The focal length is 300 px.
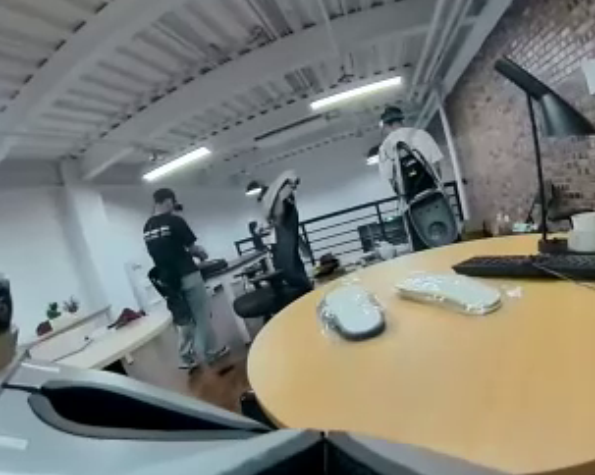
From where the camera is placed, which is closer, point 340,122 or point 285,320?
point 285,320

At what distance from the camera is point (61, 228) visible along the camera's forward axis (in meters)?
3.928

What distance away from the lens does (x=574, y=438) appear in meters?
0.157

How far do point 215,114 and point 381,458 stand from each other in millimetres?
5097

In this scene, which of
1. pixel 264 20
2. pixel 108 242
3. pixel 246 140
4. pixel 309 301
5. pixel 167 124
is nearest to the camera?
pixel 309 301

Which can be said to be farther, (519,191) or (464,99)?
(464,99)

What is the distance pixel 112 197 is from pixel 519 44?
5.882 meters

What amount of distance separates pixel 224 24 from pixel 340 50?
47.90 inches

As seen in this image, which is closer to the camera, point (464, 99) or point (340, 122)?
point (464, 99)

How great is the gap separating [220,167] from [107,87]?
286.6 centimetres

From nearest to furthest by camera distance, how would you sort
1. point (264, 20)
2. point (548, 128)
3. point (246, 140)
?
point (548, 128), point (264, 20), point (246, 140)

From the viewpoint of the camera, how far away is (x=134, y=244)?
509.6 cm

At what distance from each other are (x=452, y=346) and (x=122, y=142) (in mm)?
4656

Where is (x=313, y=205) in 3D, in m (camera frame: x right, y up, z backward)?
(0.273, 0.580, -5.330)

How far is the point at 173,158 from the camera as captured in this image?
4.442 metres

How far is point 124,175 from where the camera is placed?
5.149 metres

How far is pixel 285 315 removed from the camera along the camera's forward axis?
802 millimetres

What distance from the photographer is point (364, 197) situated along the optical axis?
200.97 inches

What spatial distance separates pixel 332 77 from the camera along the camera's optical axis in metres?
4.378

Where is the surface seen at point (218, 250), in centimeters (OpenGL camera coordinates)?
(-149.7, -22.3, -564.8)

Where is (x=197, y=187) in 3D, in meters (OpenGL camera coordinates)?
(-1.937, 0.993, -5.755)

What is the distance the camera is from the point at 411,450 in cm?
7.6

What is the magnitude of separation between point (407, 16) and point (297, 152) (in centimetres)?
296.7
